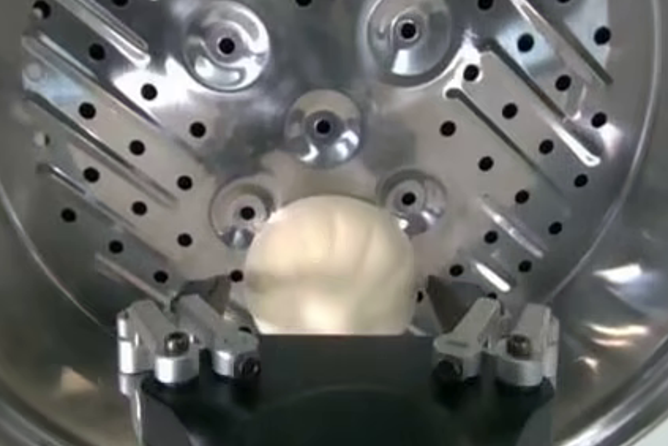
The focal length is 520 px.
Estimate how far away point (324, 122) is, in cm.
21.9
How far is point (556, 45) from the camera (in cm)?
21.0
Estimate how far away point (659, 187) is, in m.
0.212
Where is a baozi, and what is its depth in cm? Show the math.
Position in the image: (329, 266)
Opposite edges: (245, 264), (416, 266)
Apparent size = √((416 - 245)² + (266 - 264)²) = 171 px
Real size ≈ 7.8 cm
Distance from the camera = focal length · real size / apparent size = 520 · 7.8 / 171 = 23.7 cm
